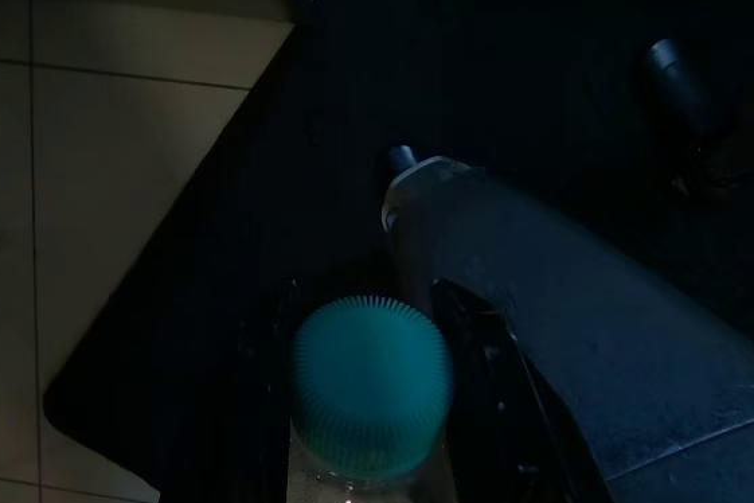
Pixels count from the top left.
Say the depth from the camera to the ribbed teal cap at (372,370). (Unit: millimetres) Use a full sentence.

The distance from the camera to the ribbed teal cap at (372,370) is 86mm.

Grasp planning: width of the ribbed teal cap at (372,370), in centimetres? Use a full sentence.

For the ribbed teal cap at (372,370), the width is 2.5cm.

